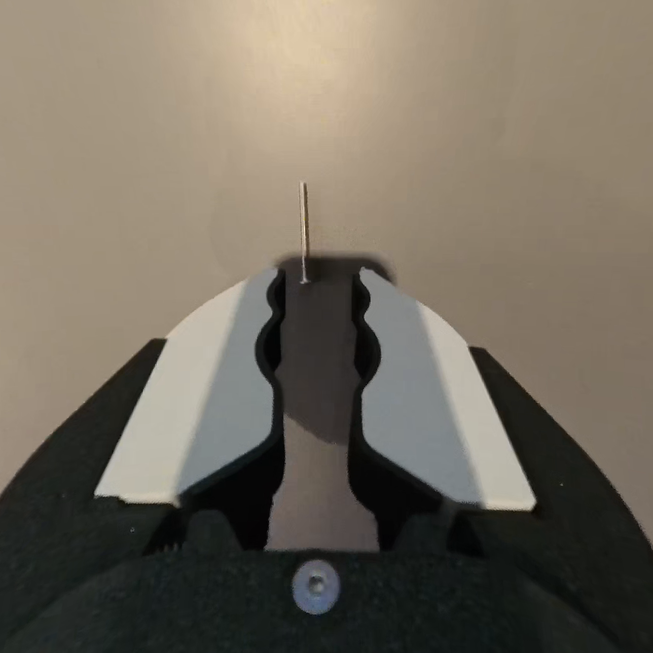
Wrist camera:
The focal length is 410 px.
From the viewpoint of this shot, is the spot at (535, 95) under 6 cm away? no
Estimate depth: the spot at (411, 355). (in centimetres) I'd estimate 9.2 cm.
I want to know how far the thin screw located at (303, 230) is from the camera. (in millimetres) Estimated at 145 mm.
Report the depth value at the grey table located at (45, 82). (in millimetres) Looks like 126 mm.
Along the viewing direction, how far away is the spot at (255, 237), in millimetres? 146 mm or so.
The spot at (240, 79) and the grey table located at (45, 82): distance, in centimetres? I'd say 6.3 cm.
